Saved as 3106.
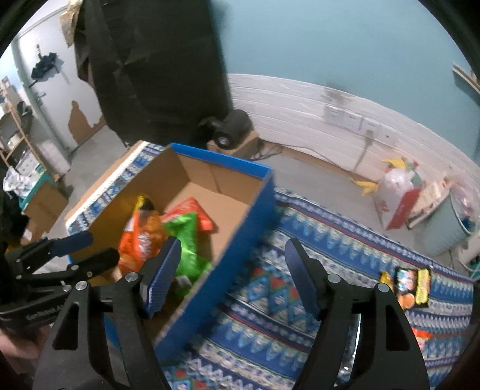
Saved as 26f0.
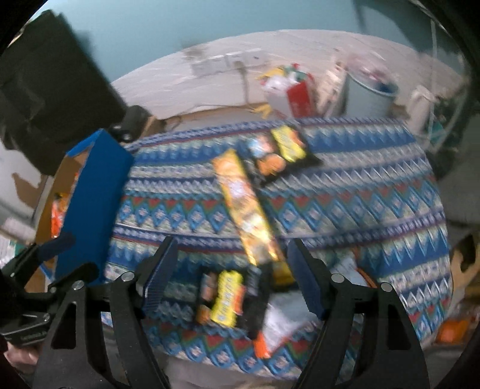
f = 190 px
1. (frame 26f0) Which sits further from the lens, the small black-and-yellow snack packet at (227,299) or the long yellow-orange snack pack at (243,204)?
The long yellow-orange snack pack.
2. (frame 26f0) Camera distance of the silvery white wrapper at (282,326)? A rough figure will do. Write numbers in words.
One hundred forty-three millimetres.
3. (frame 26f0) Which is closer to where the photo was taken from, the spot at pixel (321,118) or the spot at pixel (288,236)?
The spot at pixel (288,236).
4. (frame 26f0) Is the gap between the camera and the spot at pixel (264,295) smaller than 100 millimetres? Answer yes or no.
No.
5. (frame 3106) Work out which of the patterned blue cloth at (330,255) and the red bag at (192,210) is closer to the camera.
The patterned blue cloth.
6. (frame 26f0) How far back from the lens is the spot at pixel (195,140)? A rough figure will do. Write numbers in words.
Three hundred forty-four millimetres.
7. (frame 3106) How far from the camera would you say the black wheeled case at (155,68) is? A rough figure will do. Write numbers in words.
Five hundred twenty-one millimetres.
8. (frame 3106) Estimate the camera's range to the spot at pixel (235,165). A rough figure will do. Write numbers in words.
Two hundred eighty-four millimetres.
